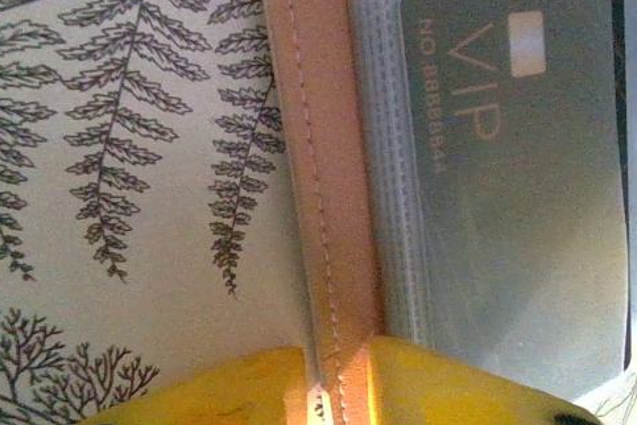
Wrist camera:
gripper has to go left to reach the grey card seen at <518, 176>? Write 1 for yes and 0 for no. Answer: 0
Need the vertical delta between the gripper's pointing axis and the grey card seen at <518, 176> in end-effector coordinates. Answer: up 31 millimeters
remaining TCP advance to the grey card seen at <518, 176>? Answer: 15 millimeters
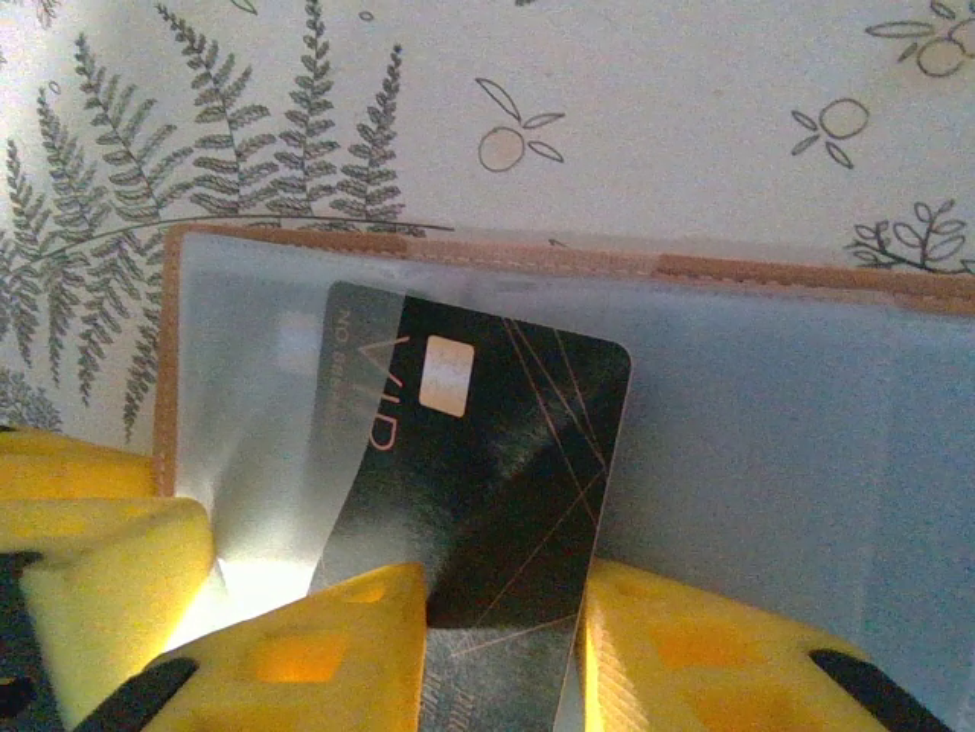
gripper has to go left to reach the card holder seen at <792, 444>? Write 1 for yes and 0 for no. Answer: 0
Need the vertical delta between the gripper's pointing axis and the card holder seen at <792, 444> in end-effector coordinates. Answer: up 28 millimeters
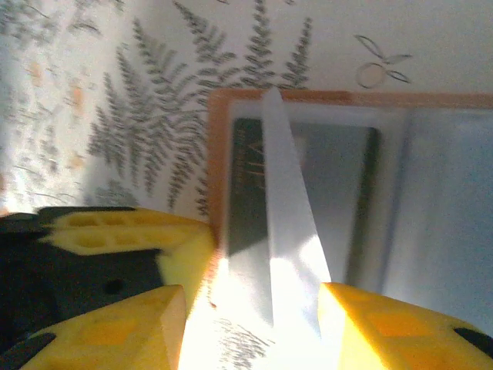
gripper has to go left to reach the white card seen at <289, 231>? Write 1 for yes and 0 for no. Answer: 0
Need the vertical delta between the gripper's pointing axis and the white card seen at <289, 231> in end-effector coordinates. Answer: up 7 millimeters
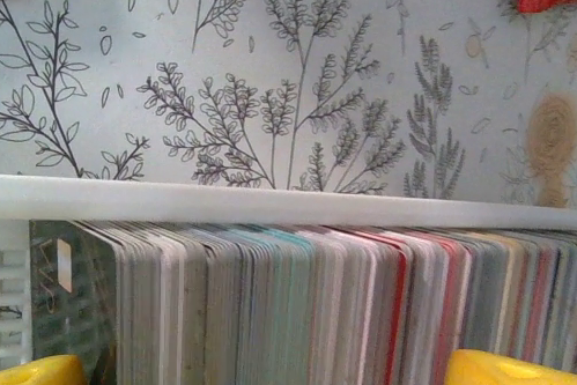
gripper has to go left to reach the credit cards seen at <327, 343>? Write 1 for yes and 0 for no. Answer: 0
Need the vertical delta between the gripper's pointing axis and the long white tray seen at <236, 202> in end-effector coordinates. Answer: up 27 millimeters
